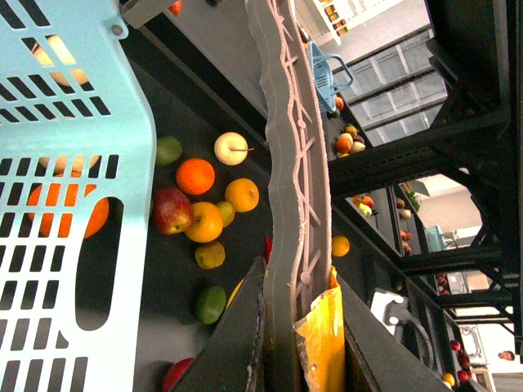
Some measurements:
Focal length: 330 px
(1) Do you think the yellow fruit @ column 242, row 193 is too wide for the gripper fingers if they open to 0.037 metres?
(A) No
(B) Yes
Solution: (B)
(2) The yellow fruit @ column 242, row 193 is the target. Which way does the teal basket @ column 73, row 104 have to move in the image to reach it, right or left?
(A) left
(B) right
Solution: (B)
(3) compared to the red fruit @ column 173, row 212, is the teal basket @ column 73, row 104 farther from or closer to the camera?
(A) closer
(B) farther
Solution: (A)
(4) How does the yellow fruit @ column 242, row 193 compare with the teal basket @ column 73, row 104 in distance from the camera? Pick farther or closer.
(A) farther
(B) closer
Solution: (A)
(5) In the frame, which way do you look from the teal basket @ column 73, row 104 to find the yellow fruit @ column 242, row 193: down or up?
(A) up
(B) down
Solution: (B)
